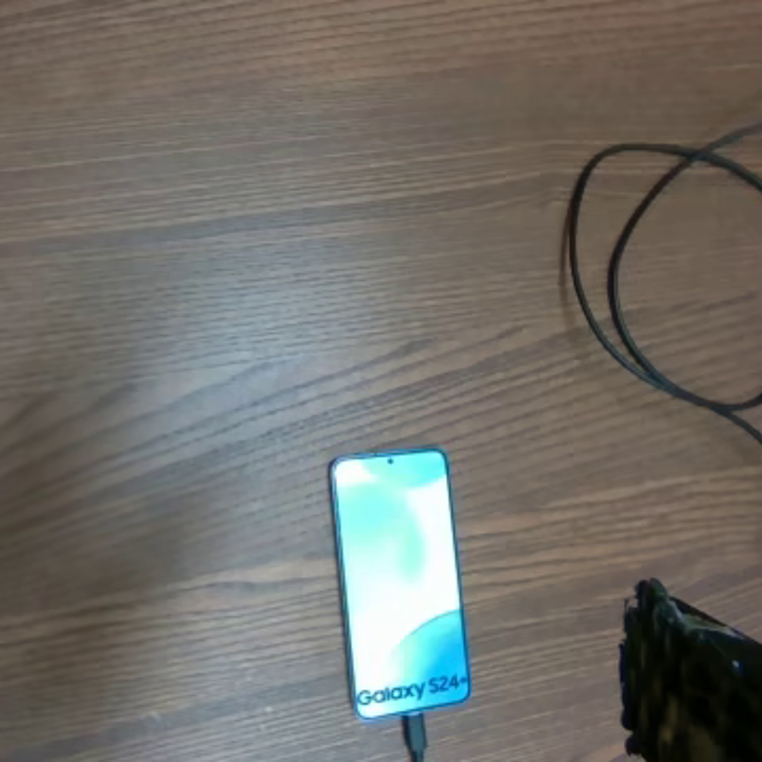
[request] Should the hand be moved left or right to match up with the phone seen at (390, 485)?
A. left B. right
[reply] B. right
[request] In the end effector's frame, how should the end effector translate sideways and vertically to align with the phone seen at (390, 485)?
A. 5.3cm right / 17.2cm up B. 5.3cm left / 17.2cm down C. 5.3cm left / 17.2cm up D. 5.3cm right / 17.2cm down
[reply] D. 5.3cm right / 17.2cm down
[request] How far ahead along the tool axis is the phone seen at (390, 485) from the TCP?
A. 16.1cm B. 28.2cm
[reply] B. 28.2cm
